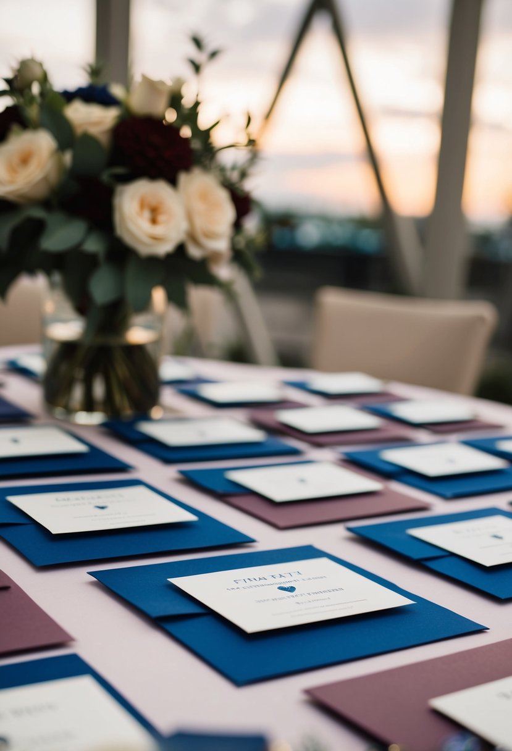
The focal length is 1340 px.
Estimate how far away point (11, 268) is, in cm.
111.2
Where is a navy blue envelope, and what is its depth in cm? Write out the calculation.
Pixel: (282, 641)
Edge pixels: (90, 572), (480, 629)
Span in pixels = √((480 - 90)² + (629 - 572)²) = 394 px
Actual span ≈ 21.6 cm
Depth = focal length · actual span / span in pixels = 1340 · 21.6 / 394 = 73.5 cm
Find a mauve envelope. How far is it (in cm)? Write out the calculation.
Pixel: (306, 507)
Edge pixels: (182, 474), (425, 507)
Span in pixels = √((425 - 182)² + (507 - 474)²) = 245 px
Actual span ≈ 17.1 cm
Depth = focal length · actual span / span in pixels = 1340 · 17.1 / 245 = 93.5 cm
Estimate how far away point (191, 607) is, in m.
0.743
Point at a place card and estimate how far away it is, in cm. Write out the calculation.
Pixel: (288, 593)
Edge pixels: (168, 580), (411, 600)
Span in pixels = √((411 - 168)² + (600 - 580)²) = 244 px
Actual span ≈ 13.9 cm
Depth = focal length · actual span / span in pixels = 1340 · 13.9 / 244 = 76.3 cm
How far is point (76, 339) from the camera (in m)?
1.130
